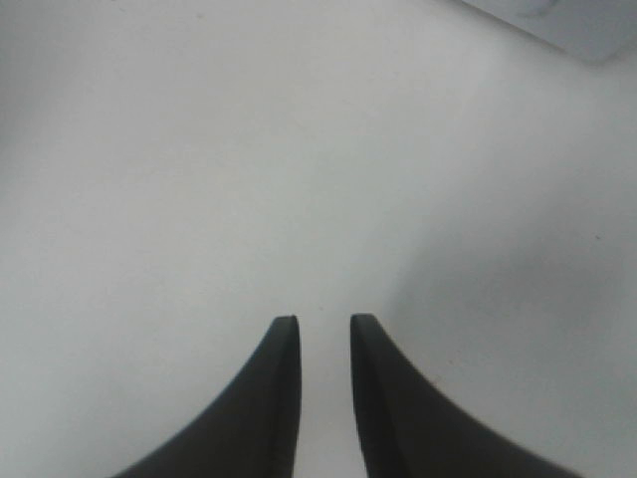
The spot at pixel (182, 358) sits 234mm from the camera.
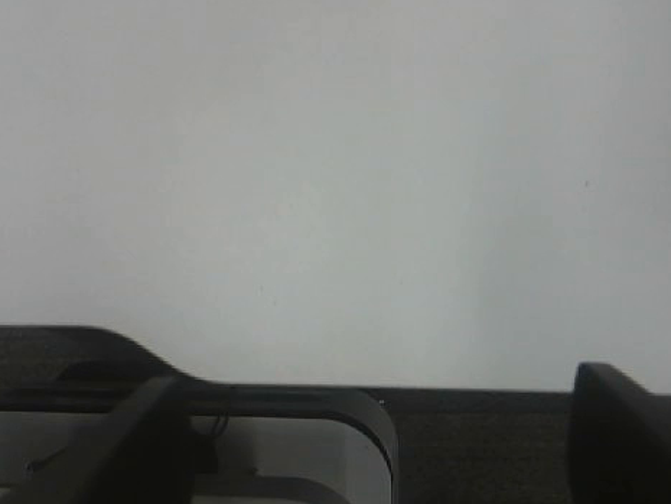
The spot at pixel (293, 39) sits 297mm from the camera.
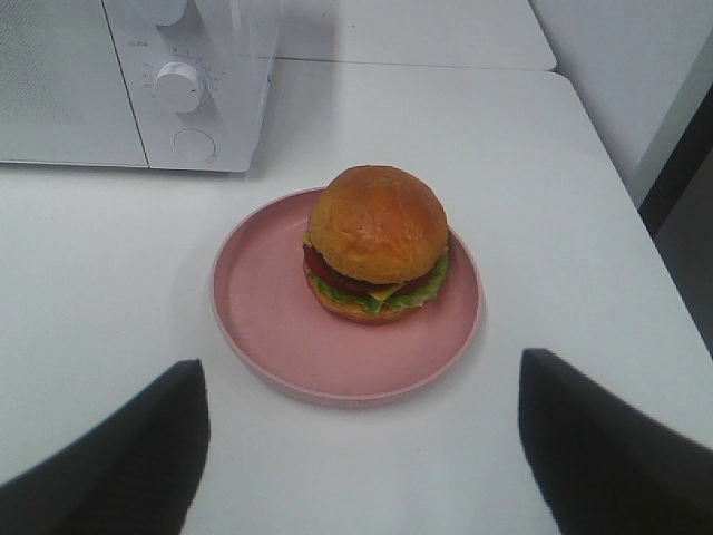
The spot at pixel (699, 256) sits 553mm from the camera.
